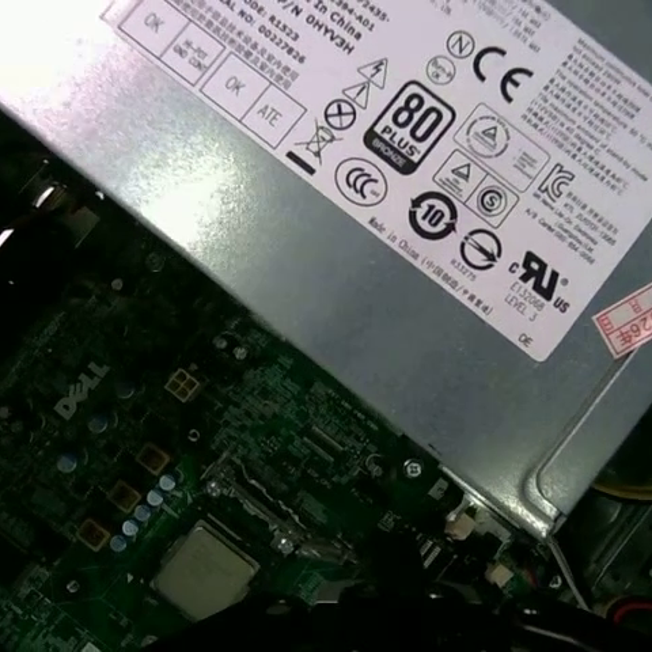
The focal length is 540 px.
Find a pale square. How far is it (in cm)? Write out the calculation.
Pixel: (205, 569)
Edges: (179, 608), (227, 546)
Apparent size = √((227 − 179)² + (608 − 546)²) = 78 px
Actual size ≈ 3.1 cm
Distance from the camera = focal length × actual size ÷ apparent size = 540 × 3.1 ÷ 78 = 21.5 cm
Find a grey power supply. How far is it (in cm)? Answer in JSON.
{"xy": [395, 203], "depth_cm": 7.7}
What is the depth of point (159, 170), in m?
0.08
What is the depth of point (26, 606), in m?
0.21
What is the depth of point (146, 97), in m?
0.08
